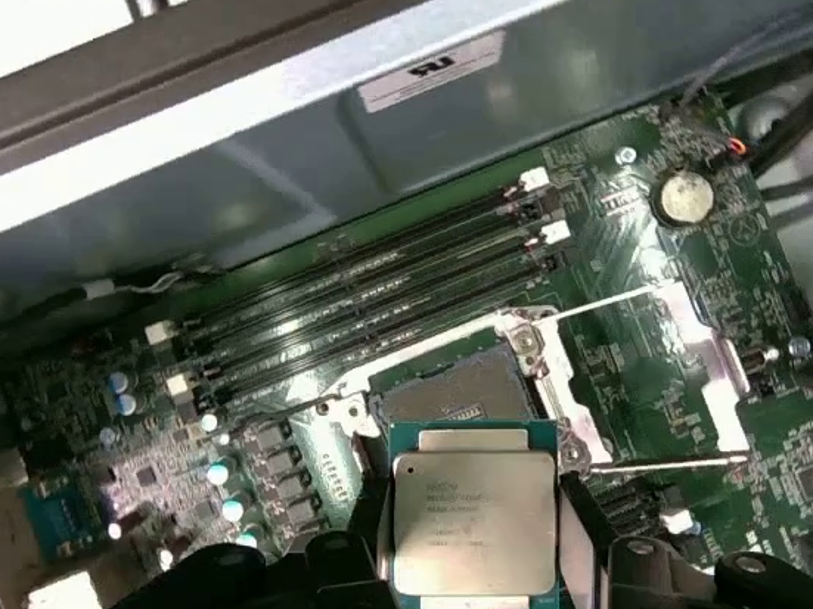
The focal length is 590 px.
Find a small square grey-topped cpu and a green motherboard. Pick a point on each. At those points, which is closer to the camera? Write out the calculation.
Small square grey-topped cpu: pixel (474, 510), depth ~ 15.1 cm
Green motherboard: pixel (127, 407), depth ~ 22.1 cm
Depths: 15.1 < 22.1
Answer: small square grey-topped cpu
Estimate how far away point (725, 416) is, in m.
0.181
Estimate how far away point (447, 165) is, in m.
0.210
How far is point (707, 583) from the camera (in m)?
0.106
